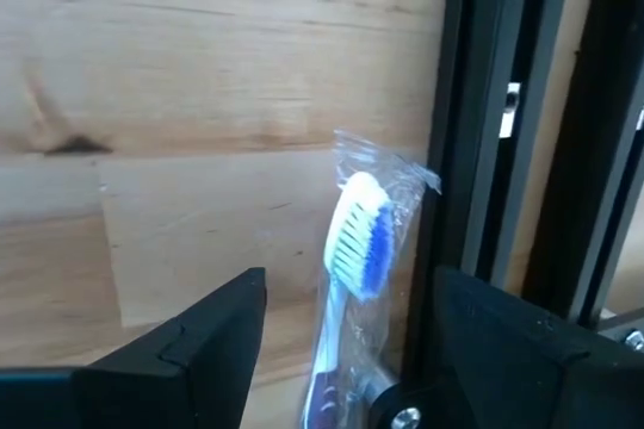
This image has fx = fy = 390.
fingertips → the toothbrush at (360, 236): 2 centimeters
